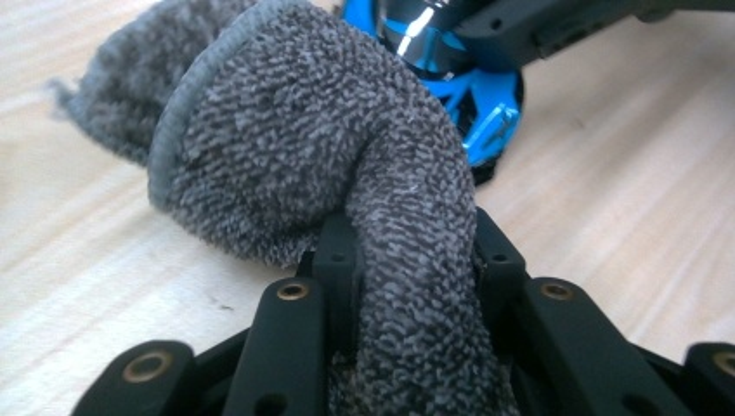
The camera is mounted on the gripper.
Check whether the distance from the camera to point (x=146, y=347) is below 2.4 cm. No.
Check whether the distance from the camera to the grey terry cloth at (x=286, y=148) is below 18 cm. Yes.
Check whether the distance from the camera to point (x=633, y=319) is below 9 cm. No.
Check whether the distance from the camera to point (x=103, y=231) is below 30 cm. Yes.
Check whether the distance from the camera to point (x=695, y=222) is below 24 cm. Yes.
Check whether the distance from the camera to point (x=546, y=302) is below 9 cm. Yes.
